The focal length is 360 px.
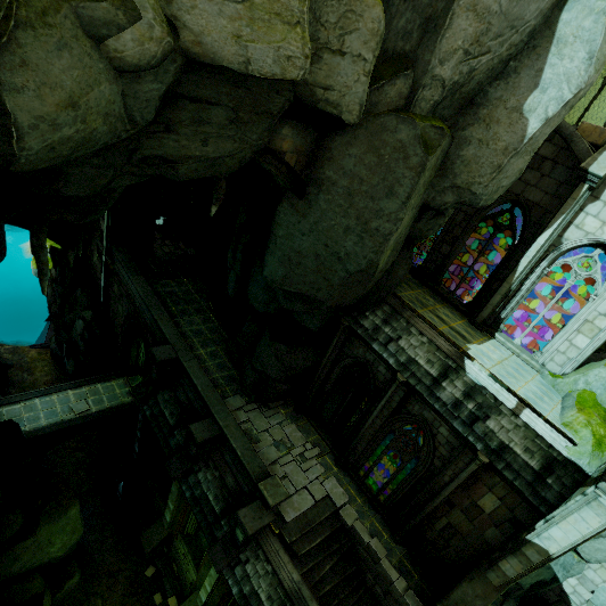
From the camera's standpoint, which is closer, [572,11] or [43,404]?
[572,11]

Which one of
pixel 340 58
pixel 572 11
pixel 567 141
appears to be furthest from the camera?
pixel 567 141

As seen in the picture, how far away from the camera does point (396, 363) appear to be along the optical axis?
13.4 meters

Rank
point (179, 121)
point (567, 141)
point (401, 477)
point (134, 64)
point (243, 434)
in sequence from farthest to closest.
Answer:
1. point (401, 477)
2. point (243, 434)
3. point (567, 141)
4. point (179, 121)
5. point (134, 64)

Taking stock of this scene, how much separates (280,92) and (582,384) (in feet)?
42.5

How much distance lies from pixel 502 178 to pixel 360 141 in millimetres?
4304

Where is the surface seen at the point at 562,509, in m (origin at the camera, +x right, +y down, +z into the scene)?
(6.94, 5.54, 9.33)

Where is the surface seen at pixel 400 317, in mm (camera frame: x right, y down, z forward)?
(3822, 585, 14138)

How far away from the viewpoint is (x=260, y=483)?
1312 centimetres

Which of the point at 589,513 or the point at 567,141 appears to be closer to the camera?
the point at 589,513

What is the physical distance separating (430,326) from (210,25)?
11.1m

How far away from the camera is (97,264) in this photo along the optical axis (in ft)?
83.3

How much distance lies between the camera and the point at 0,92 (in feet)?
12.7

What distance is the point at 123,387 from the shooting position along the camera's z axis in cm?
2367

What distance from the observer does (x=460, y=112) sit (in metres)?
10.1

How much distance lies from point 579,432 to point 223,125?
42.1 feet

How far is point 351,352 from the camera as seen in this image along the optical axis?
1504 cm

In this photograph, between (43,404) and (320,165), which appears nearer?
(320,165)

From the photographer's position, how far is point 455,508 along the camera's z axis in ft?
40.2

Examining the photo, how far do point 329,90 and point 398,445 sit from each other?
12.0m

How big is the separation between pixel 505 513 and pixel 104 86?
47.2 ft

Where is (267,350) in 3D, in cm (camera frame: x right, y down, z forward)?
(-157, 213, 1608)

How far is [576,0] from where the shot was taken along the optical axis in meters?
8.53
